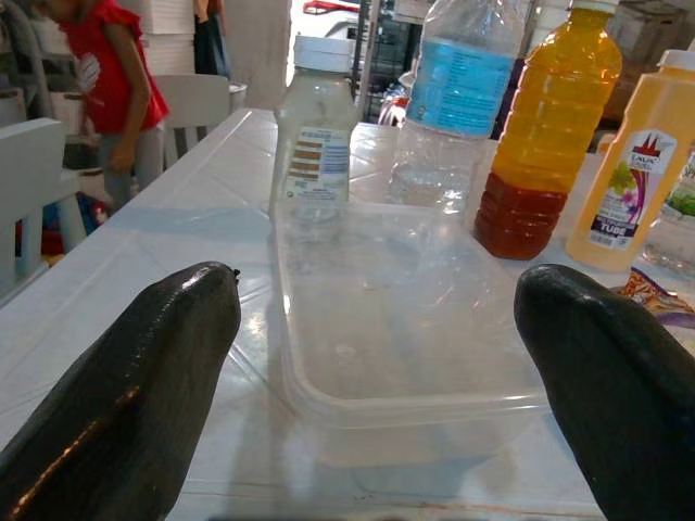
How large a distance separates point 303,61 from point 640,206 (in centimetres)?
27.6

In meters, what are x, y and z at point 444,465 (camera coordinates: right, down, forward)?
(0.037, 0.082, 0.177)

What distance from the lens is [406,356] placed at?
230 mm

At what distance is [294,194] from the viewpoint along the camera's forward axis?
30.4 cm

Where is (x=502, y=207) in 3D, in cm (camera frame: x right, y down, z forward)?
(11.9, -4.2, 35.2)

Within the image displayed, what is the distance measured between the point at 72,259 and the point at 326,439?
20.0cm

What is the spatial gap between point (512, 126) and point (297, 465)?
0.29 meters

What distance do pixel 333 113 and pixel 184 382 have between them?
0.811 feet

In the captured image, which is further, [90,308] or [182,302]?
[90,308]

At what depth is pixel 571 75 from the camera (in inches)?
11.87

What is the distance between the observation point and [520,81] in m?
0.33

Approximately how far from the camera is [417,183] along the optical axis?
1.082 ft

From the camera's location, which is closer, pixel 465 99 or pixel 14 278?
pixel 465 99

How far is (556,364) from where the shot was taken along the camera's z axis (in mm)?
85

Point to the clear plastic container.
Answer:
(403, 316)

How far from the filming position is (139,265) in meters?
0.27

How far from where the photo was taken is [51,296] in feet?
0.76

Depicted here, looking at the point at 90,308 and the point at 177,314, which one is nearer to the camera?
the point at 177,314
